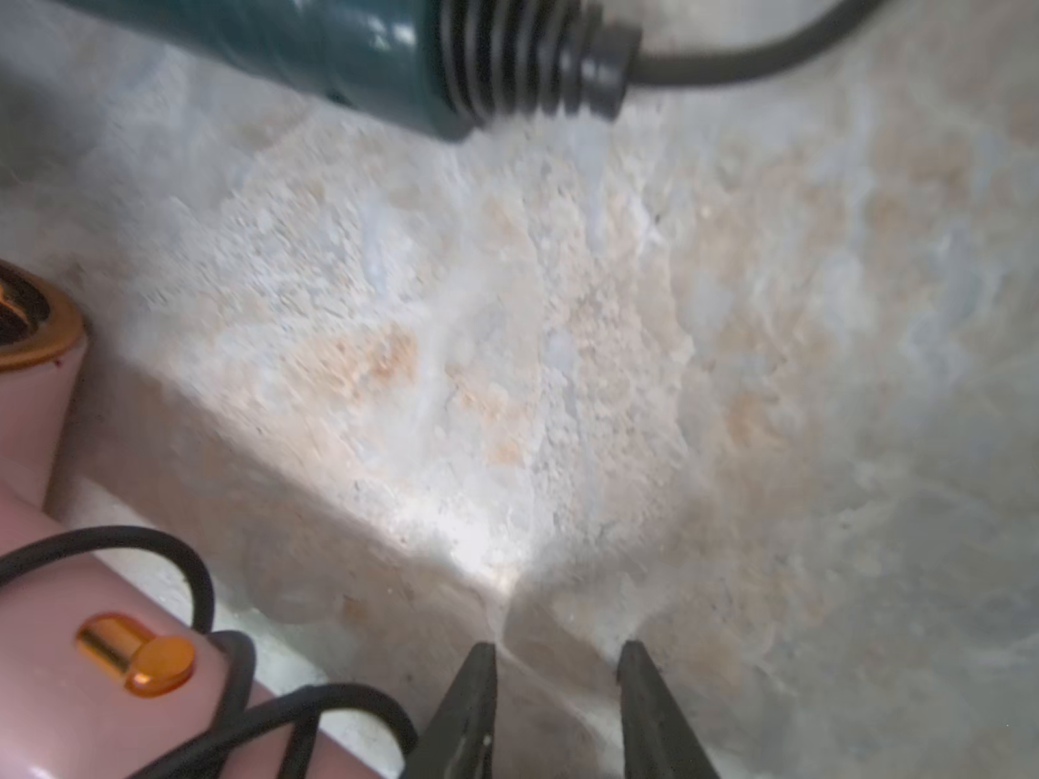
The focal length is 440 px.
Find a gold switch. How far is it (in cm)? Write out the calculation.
Position in the image: (137, 654)
Endpoints: (77, 633), (189, 679)
Span in the image = √((189 − 77)² + (679 − 633)²) = 121 px
Real span ≈ 2.4 cm
Depth = focal length × real span ÷ span in the image = 440 × 2.4 ÷ 121 = 8.7 cm
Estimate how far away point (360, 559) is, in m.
0.113
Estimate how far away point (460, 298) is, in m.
0.099
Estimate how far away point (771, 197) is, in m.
0.082
